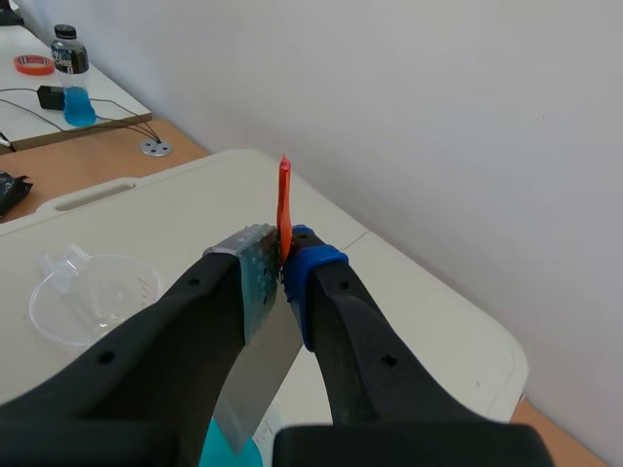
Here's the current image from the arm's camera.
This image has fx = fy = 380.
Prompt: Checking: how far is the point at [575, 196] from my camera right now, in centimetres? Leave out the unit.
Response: 51.4

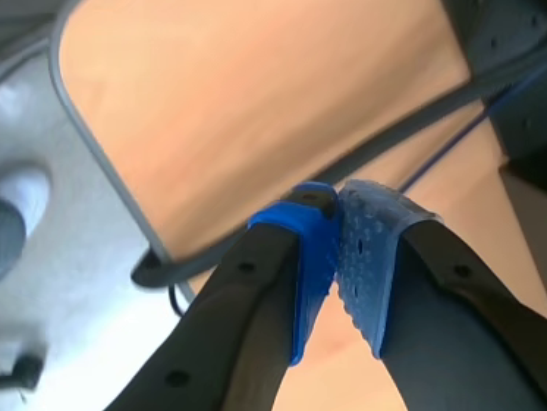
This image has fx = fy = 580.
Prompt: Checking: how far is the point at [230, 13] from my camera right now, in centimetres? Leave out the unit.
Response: 35.3

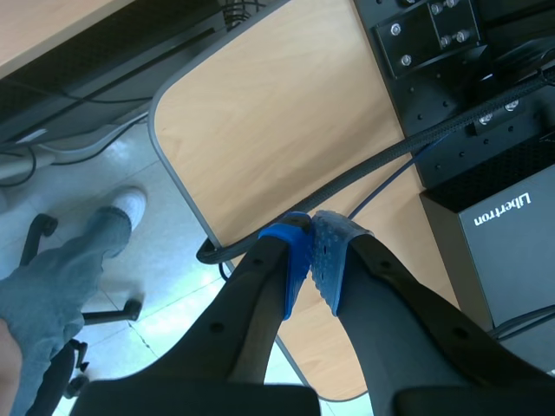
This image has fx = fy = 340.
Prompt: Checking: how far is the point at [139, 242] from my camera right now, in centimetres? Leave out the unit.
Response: 111.4

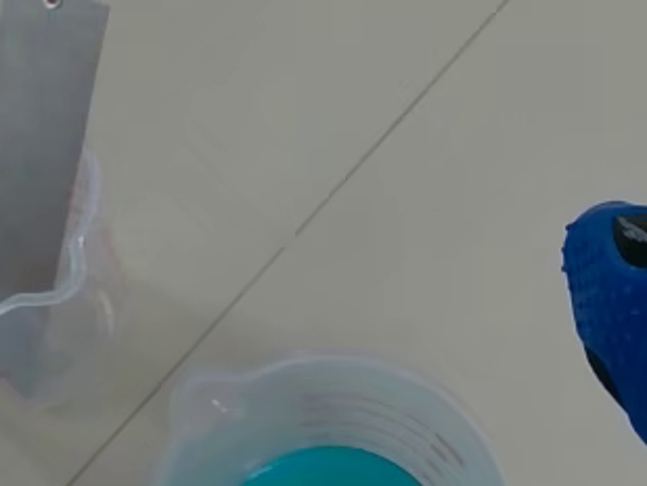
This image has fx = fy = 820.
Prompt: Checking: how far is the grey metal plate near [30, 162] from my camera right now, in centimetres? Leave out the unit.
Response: 27.7

